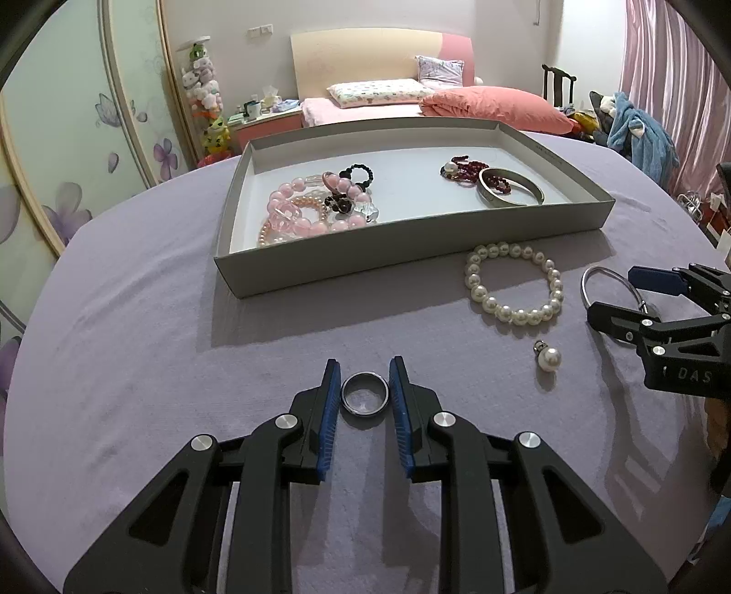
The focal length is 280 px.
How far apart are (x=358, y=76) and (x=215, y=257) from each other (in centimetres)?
211.0

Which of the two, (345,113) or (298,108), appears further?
(298,108)

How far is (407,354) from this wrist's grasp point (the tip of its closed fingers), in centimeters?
2.2

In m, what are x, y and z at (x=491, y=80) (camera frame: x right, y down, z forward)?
(1.130, -1.928, 1.763)

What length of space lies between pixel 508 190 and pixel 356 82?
1.987m

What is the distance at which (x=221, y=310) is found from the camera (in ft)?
0.493

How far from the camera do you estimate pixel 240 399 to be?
0.386ft

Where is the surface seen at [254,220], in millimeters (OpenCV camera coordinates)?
(-86, -61, 204)

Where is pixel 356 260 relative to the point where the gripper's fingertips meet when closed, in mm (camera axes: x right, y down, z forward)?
(-4, -55, 23)

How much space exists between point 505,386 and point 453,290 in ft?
0.199

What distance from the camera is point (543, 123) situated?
94.3 centimetres

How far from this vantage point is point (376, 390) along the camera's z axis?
120 mm

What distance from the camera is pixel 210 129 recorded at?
1.420 m

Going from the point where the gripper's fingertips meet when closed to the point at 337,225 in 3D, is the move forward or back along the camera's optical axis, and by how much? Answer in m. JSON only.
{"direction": "forward", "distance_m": 0.042}

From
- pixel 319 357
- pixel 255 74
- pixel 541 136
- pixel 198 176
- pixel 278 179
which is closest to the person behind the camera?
pixel 319 357

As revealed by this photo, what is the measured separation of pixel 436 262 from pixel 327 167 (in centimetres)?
16.1

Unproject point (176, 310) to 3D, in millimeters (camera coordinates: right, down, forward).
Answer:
(-121, 8, 152)

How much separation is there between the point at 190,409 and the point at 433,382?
0.119m

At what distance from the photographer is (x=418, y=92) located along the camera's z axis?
140.3 centimetres

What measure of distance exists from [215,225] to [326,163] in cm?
12.7

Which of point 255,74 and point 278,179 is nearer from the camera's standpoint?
point 278,179

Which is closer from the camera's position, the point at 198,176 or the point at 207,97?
the point at 198,176

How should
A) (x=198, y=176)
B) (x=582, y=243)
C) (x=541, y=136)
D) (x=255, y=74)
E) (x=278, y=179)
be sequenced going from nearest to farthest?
1. (x=582, y=243)
2. (x=278, y=179)
3. (x=198, y=176)
4. (x=541, y=136)
5. (x=255, y=74)

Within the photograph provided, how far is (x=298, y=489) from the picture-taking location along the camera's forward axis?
9.3cm

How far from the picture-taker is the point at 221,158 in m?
1.493

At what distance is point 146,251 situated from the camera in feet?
0.639

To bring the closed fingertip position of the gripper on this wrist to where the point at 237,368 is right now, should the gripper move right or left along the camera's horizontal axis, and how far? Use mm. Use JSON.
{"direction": "left", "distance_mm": 63}
